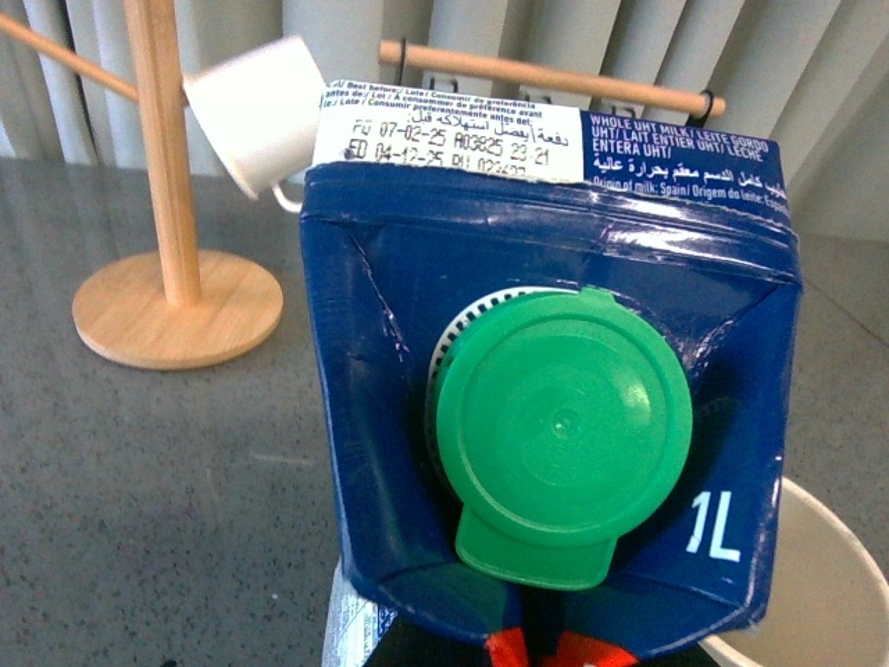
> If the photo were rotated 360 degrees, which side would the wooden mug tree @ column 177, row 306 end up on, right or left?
Left.
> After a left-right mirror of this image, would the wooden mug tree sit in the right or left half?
Right.
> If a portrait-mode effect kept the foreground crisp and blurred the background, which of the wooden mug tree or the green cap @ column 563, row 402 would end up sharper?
The green cap.
